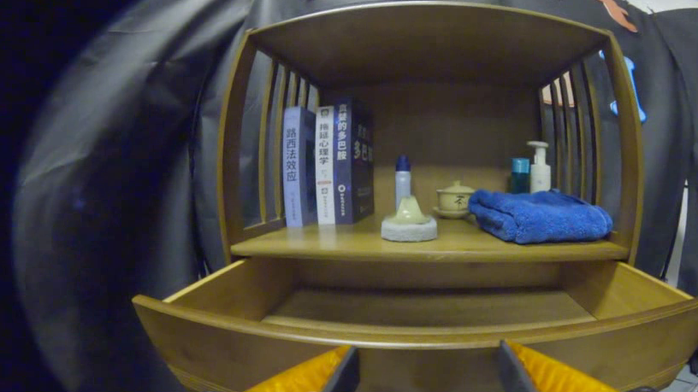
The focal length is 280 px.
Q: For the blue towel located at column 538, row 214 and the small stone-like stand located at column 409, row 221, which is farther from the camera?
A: small stone-like stand
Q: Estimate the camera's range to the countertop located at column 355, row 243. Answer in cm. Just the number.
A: 34.7
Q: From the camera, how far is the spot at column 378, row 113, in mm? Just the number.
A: 644
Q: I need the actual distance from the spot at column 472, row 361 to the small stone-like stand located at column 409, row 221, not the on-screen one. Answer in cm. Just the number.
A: 24.3
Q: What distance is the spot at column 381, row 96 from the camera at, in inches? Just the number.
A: 25.2
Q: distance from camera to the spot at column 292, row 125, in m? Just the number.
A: 0.502
